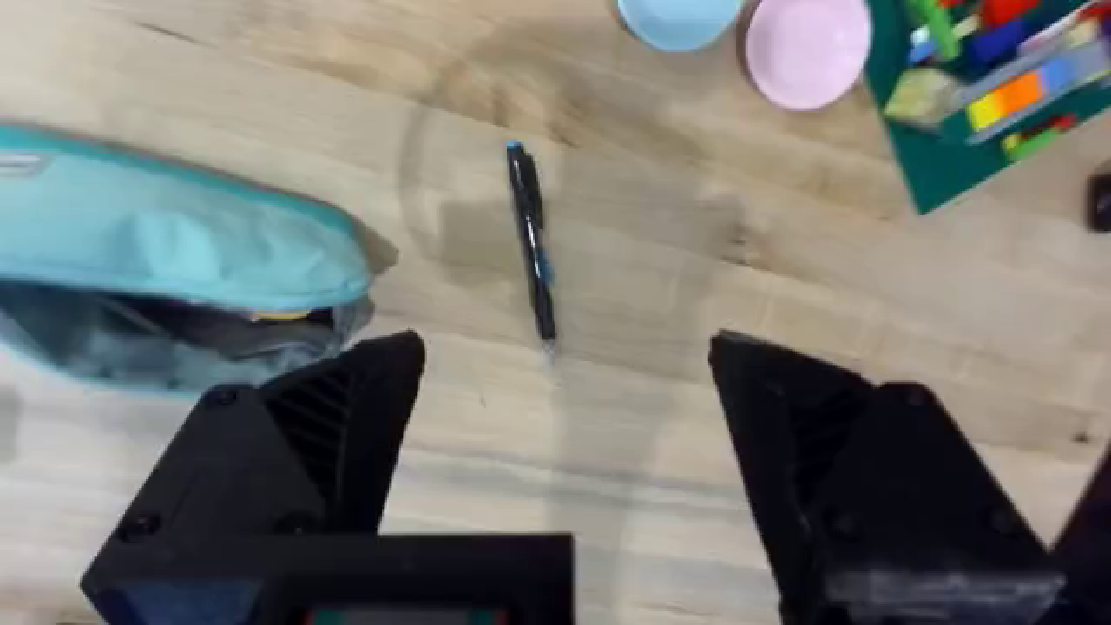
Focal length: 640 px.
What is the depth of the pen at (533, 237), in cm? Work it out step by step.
Actual size: about 13.2 cm
Edges: (517, 141), (552, 345)
Apparent size = sqrt((552 - 517)^2 + (345 - 141)^2) = 207 px
Depth = focal length * actual size / apparent size = 640 * 13.2 / 207 = 40.8 cm
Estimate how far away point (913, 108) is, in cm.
38.4
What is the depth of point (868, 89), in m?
0.41
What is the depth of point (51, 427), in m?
0.40
